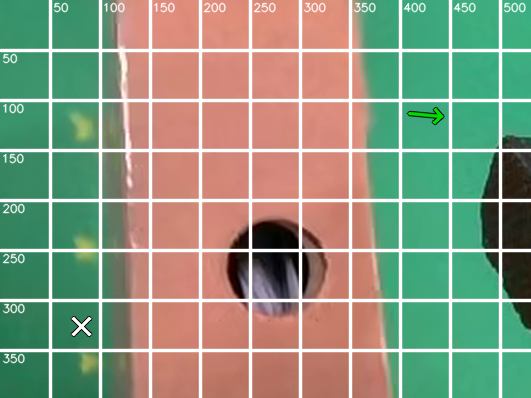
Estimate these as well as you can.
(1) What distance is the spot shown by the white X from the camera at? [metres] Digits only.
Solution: 0.415
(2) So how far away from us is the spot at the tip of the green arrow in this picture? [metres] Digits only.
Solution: 0.451
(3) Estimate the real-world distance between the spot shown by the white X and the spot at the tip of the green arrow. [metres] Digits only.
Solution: 0.211
